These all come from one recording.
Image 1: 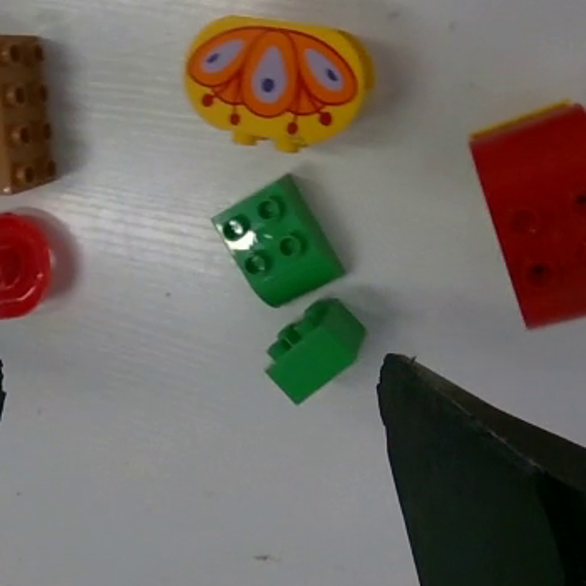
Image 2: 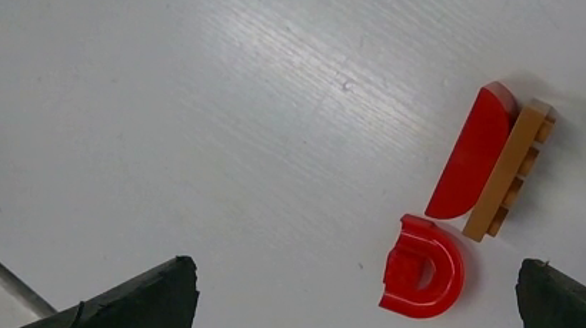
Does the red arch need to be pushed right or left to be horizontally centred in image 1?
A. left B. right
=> B
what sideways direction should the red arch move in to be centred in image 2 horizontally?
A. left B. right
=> A
